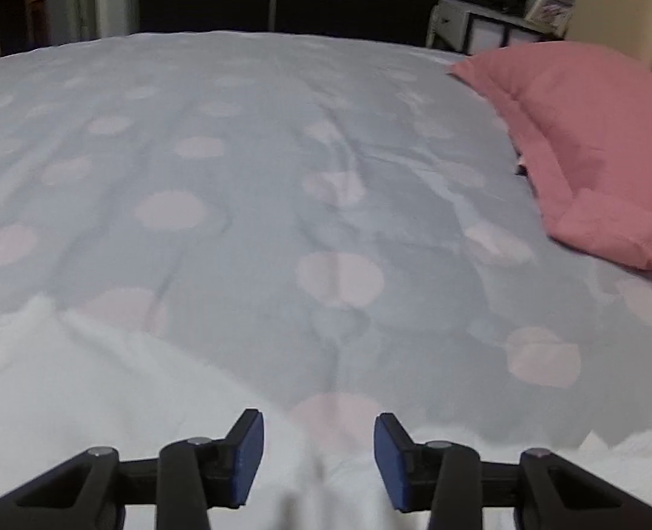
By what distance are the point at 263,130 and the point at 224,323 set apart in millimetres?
351

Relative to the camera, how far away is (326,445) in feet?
0.841

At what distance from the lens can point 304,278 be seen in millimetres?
370

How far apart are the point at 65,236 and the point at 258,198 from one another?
0.647 feet

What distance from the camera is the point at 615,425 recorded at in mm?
281

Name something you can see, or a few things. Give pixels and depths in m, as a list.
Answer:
- pink pillow [631,161]: 0.491 m
- grey bedcover [267,179]: 0.490 m

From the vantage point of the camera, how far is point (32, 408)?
0.803 ft

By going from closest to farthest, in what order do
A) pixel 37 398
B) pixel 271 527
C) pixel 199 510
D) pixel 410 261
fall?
1. pixel 199 510
2. pixel 271 527
3. pixel 37 398
4. pixel 410 261

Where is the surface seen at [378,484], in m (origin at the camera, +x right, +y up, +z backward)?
(0.031, -0.125, -0.238)

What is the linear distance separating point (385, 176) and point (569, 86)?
1.329ft

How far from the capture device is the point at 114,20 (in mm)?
1784

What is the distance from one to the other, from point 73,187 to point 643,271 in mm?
667

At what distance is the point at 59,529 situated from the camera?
2.05 inches

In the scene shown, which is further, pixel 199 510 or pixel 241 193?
pixel 241 193

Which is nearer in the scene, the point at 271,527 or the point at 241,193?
the point at 271,527

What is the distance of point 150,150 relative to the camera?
531 mm

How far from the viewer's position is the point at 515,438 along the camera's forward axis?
269mm

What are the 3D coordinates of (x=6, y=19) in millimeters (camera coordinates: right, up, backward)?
(-2343, 1929, -2391)
